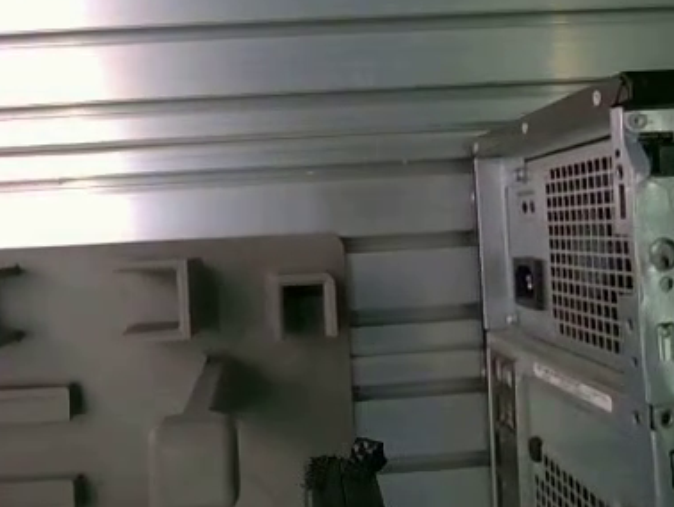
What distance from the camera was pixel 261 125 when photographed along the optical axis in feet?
1.231

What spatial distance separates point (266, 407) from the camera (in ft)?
1.226

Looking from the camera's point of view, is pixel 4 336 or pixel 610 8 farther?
pixel 610 8

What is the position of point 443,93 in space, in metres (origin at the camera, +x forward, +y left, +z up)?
(0.384, -0.057, 0.087)

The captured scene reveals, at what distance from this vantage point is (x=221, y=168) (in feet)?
1.226

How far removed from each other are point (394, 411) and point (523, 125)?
17.0cm

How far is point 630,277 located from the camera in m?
0.234

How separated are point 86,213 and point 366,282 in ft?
0.504

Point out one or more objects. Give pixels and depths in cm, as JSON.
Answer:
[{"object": "ribbed metal worktop", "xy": [173, 6], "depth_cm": 36.8}, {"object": "grey moulded holder", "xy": [138, 397], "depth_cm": 36.6}]

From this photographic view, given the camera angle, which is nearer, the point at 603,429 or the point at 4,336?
the point at 603,429

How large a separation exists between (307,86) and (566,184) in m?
0.148

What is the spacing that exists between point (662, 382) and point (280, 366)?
0.201 m

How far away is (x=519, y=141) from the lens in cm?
31.5

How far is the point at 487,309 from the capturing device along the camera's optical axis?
0.380 metres

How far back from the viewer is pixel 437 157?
385mm

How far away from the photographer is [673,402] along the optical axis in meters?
0.221

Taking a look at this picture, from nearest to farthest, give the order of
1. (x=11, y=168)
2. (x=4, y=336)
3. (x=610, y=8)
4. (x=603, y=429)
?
(x=603, y=429) → (x=4, y=336) → (x=11, y=168) → (x=610, y=8)

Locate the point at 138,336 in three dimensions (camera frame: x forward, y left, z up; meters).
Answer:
(0.339, 0.096, -0.040)
